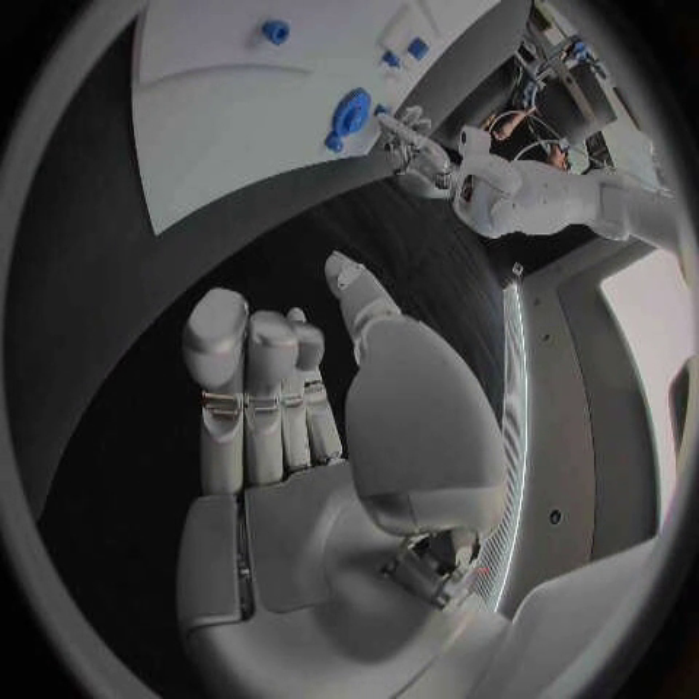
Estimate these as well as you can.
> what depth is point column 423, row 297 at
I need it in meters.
1.121 m
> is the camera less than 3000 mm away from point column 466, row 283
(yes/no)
yes
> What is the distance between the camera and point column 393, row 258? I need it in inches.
42.0 in
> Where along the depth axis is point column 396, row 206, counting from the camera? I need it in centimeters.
123.6 cm
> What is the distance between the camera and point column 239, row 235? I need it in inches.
9.8 in
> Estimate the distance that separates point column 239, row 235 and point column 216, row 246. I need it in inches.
1.6 in
